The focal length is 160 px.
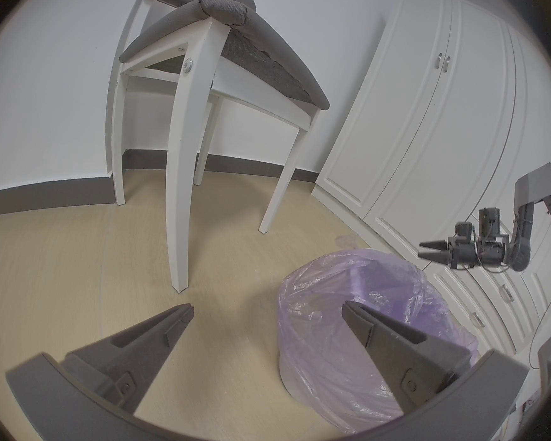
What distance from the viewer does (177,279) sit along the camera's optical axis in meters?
0.260

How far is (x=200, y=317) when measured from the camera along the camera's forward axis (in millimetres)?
270

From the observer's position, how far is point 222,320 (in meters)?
0.284

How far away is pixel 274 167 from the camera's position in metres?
1.063

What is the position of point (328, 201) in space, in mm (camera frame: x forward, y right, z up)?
(1018, 336, 122)

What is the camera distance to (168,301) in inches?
10.40

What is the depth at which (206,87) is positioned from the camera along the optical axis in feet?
0.409

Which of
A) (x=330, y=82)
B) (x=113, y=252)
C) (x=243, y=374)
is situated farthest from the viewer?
(x=330, y=82)

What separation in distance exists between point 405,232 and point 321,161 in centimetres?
85.5

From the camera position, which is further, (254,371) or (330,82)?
(330,82)

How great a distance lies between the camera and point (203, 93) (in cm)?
12.6

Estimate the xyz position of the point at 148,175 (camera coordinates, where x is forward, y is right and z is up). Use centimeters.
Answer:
(57.4, -54.3, 19.8)

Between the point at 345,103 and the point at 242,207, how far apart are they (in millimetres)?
1104

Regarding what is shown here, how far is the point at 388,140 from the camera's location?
2.259ft

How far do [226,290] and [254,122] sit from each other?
0.812m

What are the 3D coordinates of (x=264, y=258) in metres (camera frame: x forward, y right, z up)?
(0.472, -0.032, -0.111)

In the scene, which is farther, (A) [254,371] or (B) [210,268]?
(B) [210,268]

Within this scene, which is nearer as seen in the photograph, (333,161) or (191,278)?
(191,278)

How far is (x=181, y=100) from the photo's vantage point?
0.397 feet

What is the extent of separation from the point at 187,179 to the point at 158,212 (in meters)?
0.375

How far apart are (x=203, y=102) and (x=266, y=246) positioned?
44.0cm

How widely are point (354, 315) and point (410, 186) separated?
33.18 inches

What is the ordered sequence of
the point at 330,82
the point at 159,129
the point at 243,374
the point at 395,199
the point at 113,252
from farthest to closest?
the point at 330,82 → the point at 395,199 → the point at 159,129 → the point at 113,252 → the point at 243,374
